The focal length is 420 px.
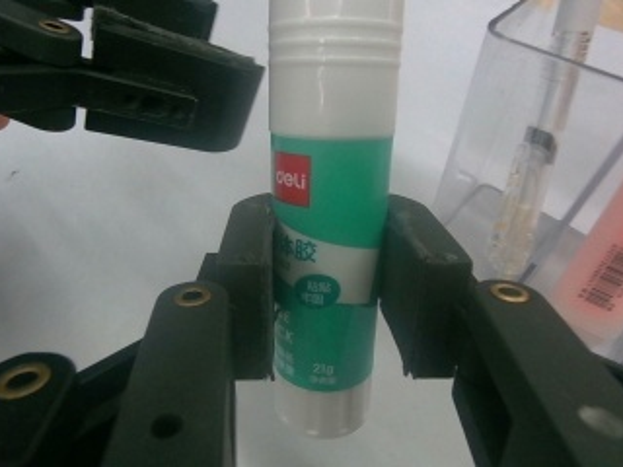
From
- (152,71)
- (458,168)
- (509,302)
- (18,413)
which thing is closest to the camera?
(18,413)

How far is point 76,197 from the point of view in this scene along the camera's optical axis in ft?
0.692

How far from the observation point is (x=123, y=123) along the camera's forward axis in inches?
3.85

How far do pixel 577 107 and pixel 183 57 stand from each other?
3.75 inches

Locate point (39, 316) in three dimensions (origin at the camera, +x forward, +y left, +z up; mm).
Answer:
(171, 113, -34)

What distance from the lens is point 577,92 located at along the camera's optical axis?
0.343ft

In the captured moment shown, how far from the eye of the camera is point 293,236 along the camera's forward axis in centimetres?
9.2

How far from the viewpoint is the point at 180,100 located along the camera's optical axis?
9.5 centimetres

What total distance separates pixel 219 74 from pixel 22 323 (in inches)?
5.74

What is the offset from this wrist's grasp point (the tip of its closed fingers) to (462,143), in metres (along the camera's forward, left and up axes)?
(0.025, -0.044, 0.036)

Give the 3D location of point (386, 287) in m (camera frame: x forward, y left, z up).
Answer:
(0.093, -0.016, -0.012)

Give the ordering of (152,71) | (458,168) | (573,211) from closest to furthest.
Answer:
(152,71) → (573,211) → (458,168)

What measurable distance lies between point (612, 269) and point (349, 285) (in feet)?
0.296

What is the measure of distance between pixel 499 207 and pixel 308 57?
0.093m

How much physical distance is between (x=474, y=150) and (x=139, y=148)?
0.178 metres

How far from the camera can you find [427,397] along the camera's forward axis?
0.501ft

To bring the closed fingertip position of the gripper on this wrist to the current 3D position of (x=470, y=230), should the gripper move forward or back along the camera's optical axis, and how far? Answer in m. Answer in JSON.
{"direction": "forward", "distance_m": 0.049}

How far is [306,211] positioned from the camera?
0.290ft

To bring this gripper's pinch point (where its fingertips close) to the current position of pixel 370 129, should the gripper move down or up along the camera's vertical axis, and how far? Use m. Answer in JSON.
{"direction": "up", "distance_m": 0.027}

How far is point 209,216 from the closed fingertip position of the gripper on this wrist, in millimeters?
106

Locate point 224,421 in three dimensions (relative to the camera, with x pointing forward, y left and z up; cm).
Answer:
(4.8, 1.0, -2.2)

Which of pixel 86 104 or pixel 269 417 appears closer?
pixel 86 104

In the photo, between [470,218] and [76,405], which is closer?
[76,405]

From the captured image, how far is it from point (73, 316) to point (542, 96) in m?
0.183

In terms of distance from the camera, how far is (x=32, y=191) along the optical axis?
0.700ft

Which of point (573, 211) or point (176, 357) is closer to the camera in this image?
point (176, 357)

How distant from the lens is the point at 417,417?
5.85 inches
